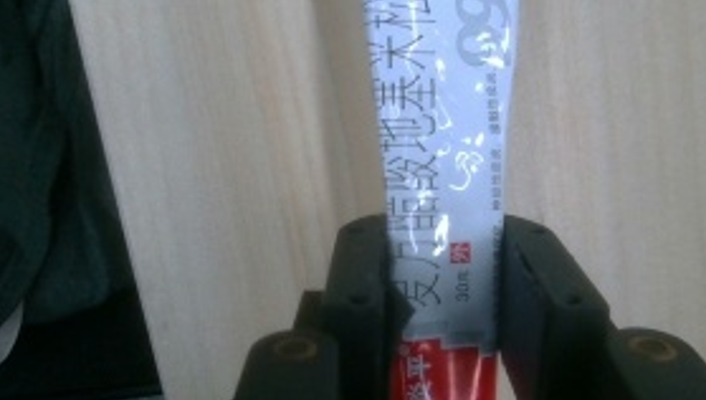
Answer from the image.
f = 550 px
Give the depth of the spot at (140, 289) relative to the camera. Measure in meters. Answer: roughly 0.129 meters
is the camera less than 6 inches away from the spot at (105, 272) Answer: no
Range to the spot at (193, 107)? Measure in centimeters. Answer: roughly 12.4 centimeters
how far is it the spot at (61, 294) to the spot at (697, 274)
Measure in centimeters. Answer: roughly 23.2 centimeters
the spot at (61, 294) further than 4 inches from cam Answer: yes
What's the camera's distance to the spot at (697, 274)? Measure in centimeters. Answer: roughly 13.2 centimeters
